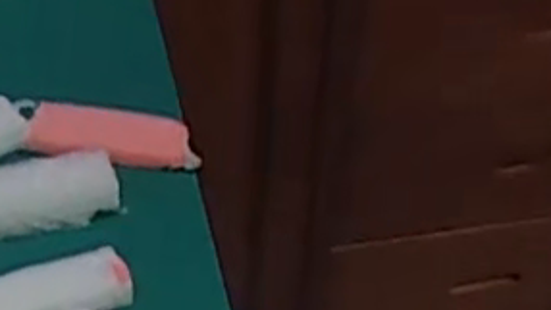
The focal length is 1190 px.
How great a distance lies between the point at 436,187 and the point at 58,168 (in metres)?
0.694

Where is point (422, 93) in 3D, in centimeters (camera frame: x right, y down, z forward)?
(14.5, -6.1, 118.4)

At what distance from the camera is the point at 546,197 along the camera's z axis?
1224mm

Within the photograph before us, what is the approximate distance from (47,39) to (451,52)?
0.516 metres

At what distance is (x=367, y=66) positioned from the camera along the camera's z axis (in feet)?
3.722

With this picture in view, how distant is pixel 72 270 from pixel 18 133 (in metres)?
0.111

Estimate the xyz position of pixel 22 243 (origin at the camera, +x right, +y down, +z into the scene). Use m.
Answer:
(-0.115, 0.040, 0.531)

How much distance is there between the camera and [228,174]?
1.121 meters

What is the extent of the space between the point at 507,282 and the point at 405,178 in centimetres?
23.2

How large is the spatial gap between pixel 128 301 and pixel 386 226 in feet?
2.383

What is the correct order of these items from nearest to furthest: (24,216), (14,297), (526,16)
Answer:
(14,297)
(24,216)
(526,16)

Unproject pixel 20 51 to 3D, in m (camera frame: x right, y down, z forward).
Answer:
(-0.156, -0.064, 0.720)

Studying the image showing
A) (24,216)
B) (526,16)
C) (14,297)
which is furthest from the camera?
(526,16)

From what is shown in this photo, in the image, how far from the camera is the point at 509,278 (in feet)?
4.329

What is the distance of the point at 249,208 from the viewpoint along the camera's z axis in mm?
1157

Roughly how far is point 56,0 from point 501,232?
68.4 cm

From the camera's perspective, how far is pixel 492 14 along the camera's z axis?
108.8 centimetres

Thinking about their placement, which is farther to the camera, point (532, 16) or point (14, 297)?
point (532, 16)

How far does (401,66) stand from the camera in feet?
3.745

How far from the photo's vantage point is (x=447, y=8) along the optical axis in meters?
1.085

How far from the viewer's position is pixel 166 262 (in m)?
0.551
